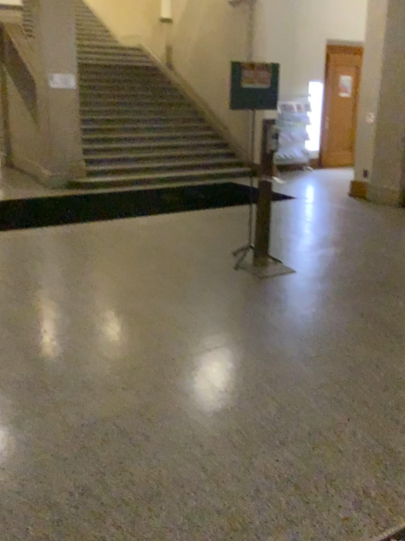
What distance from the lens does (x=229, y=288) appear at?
4.63 metres

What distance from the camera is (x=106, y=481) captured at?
7.64 feet

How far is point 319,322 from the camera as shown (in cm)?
399

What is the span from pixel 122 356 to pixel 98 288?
4.23 feet

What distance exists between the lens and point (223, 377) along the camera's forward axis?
10.5ft

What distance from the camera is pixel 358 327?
3.90 metres

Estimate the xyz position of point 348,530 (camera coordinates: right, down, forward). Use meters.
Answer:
(0.54, 0.95, 2.08)

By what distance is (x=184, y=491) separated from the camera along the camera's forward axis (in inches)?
89.7

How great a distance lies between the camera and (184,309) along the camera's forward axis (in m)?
4.20

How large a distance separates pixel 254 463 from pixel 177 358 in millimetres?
1074

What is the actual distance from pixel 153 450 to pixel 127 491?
0.94 ft

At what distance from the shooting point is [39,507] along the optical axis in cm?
218

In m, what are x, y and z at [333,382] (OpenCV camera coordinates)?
(0.73, 0.63, 3.16)

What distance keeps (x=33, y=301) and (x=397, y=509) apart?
3.02 metres

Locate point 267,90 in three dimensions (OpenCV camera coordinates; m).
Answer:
(0.58, -1.61, 4.88)

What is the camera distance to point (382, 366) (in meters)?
3.34

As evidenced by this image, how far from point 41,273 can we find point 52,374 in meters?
1.97
